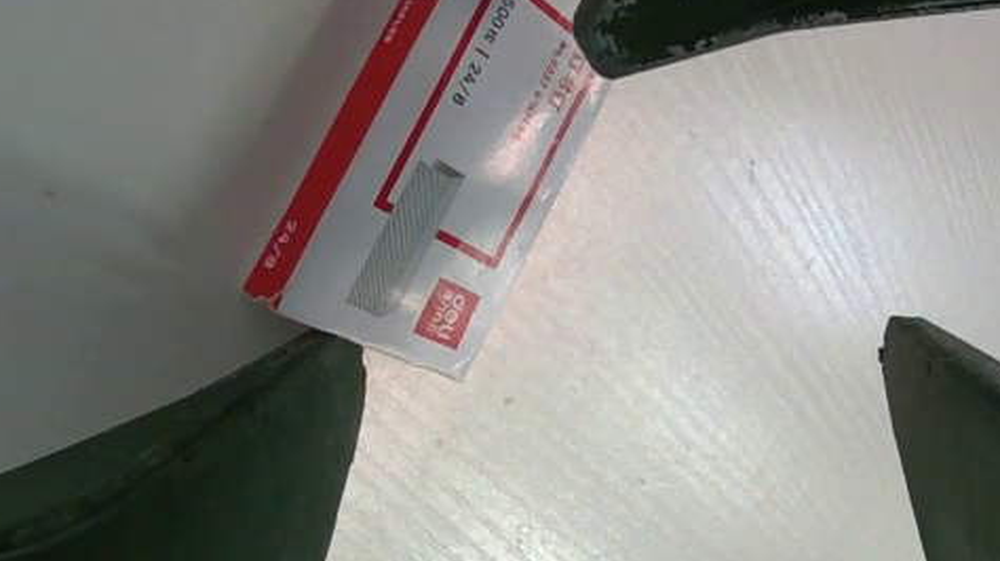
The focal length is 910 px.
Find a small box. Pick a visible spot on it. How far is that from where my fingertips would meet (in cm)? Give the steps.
Where the fingertips would meet: at (619, 339), depth ≈ 14.9 cm
Small box: at (391, 258), depth ≈ 14.2 cm
Forward = object depth - fingertip depth = 14.2 - 14.9 = -0.7 cm
Right of the fingertips ≈ -3.5 cm
Down from the fingertips ≈ -1.3 cm
Straight-line distance = √(forward² + right² + down²) = √((-0.7)² + (-3.5)² + (-1.3)²) = 3.8 cm
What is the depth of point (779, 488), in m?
0.25
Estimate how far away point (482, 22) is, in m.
0.14
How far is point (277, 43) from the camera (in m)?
0.14
